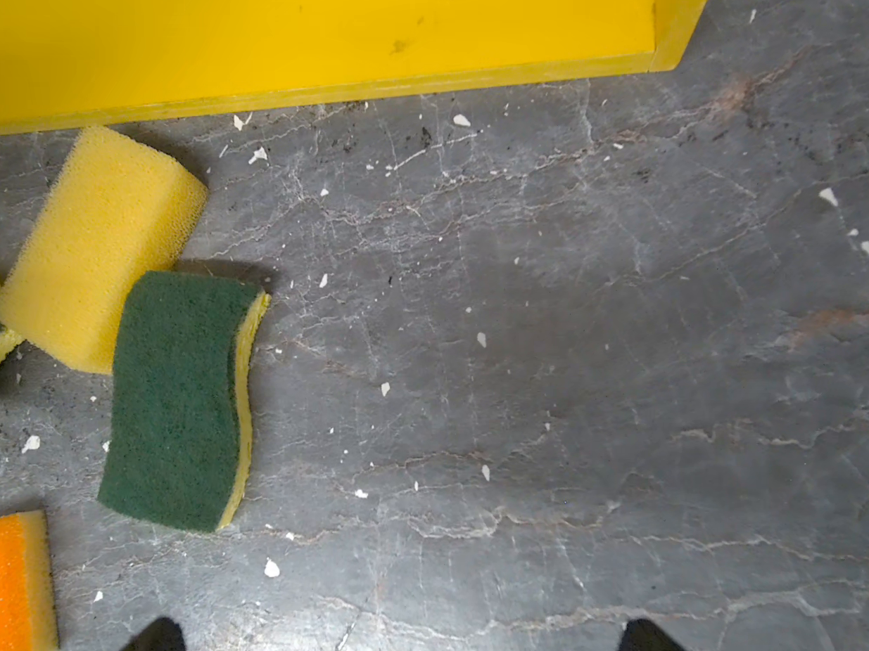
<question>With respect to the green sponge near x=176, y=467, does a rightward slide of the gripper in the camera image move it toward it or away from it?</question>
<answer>away from it</answer>
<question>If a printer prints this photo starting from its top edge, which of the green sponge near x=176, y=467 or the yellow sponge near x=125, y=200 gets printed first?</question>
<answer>the yellow sponge</answer>
